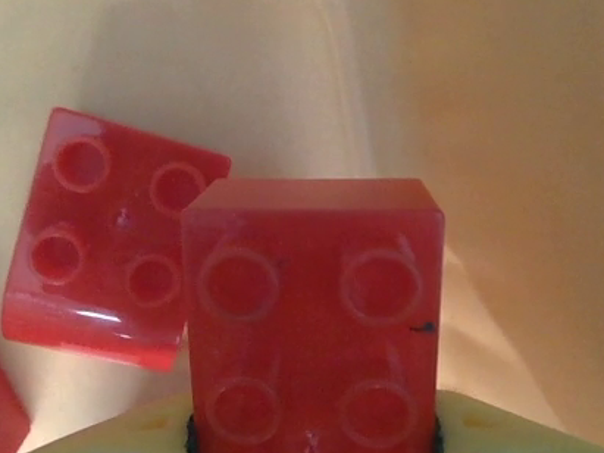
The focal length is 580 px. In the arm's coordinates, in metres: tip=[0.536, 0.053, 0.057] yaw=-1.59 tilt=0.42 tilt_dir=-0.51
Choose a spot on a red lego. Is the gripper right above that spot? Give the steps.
Red lego: at (313, 274)
Where the gripper would land: (316, 424)
Offset right in the picture ≈ -0.005 m
Offset up in the picture ≈ 0.029 m
Picture right, in the arm's axes = (cos(yaw), sin(yaw)) = (cos(-1.59), sin(-1.59)) = (-0.019, -1.000)
Picture up, in the arm's axes = (-sin(yaw), cos(yaw)) = (1.000, -0.019)
Move = offset right * picture right + offset up * picture up = -0.005 * (-0.019, -1.000) + 0.029 * (1.000, -0.019) = (0.029, 0.004) m
Target = tip + move = (0.536, 0.053) + (0.029, 0.004) = (0.565, 0.057) m
Length of the move = sqrt(0.029^2 + 0.004^2) = 0.029 m
Lined up (within 0.02 m)? 0.029 >= 0.02, so no
